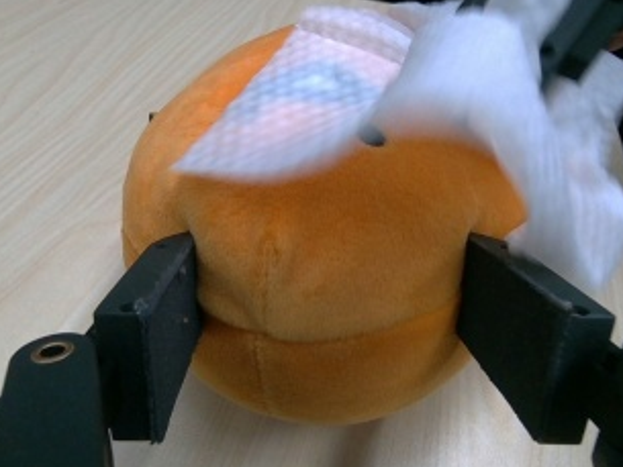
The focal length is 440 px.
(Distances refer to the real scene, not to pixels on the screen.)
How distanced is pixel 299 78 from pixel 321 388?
0.065 meters

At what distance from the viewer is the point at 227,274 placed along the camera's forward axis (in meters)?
0.087

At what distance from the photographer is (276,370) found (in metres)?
0.091

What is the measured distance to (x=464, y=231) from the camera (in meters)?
0.093

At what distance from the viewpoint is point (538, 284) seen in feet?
0.246

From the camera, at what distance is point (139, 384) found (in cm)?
6.8

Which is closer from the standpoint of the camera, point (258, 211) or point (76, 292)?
point (258, 211)

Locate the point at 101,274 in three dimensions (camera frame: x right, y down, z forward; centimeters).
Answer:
(-8.7, 1.7, 18.0)

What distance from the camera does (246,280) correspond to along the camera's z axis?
85 mm

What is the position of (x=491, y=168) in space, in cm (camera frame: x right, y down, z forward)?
(3.7, -1.3, 9.2)

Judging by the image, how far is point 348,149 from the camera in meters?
0.085

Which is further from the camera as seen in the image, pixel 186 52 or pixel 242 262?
pixel 186 52

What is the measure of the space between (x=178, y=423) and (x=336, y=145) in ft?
0.363

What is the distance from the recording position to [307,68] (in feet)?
0.306

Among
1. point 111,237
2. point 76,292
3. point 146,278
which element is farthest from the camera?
point 111,237

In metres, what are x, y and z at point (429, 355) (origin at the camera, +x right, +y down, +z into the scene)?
(0.026, 0.027, 0.097)

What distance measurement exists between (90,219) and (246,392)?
0.141 meters

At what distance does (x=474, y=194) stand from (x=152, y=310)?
0.066 meters

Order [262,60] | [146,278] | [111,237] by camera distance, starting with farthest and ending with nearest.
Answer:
[111,237]
[262,60]
[146,278]

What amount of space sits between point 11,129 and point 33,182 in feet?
0.170

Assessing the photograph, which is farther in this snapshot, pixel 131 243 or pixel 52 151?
pixel 52 151

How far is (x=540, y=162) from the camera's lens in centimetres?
9.3

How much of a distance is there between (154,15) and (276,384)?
351 mm
